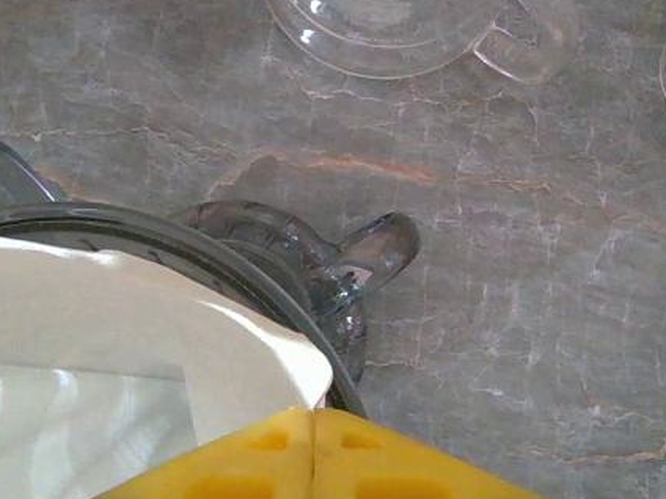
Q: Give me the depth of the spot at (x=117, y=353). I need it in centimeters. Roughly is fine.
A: About 12 centimeters.
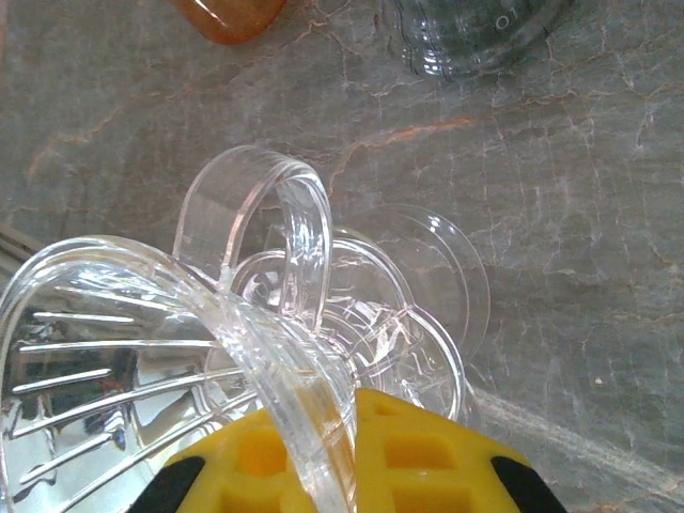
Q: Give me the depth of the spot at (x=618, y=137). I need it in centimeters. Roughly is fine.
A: About 20 centimeters.
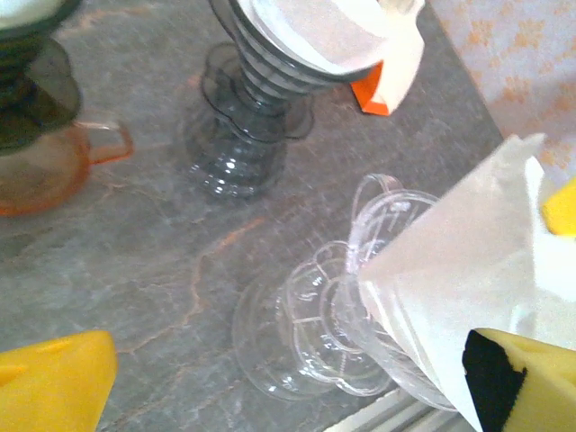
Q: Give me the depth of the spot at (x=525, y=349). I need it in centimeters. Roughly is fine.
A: About 8 centimeters.
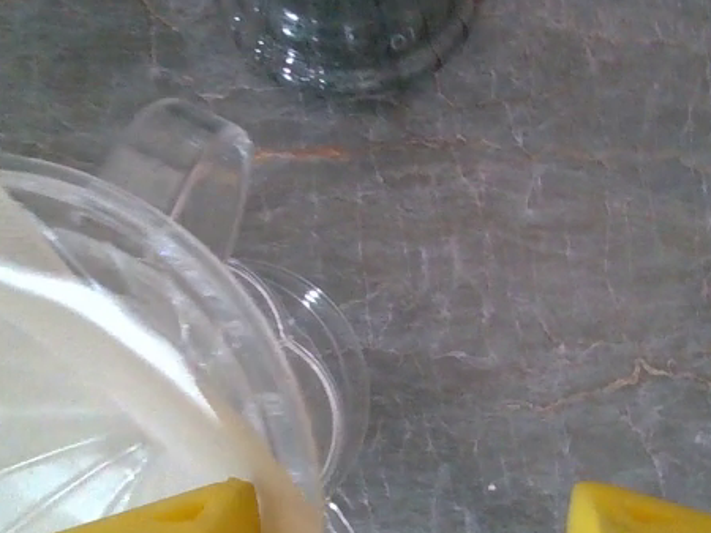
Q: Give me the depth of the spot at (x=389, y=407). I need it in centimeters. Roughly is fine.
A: About 26 centimeters.
